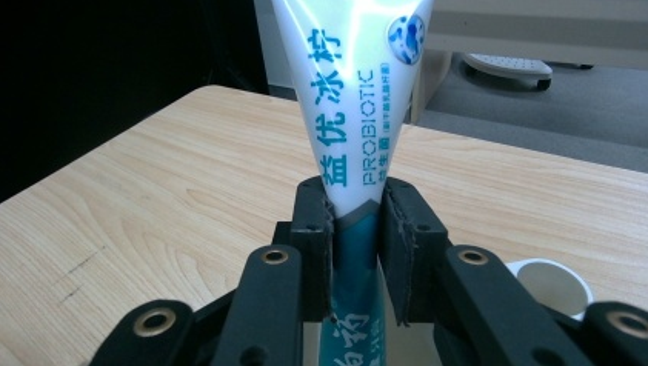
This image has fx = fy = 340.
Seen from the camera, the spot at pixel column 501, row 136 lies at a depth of 1314 mm.
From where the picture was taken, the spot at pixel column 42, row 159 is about 1065 mm away.
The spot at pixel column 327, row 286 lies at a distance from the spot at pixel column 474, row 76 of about 1896 mm.
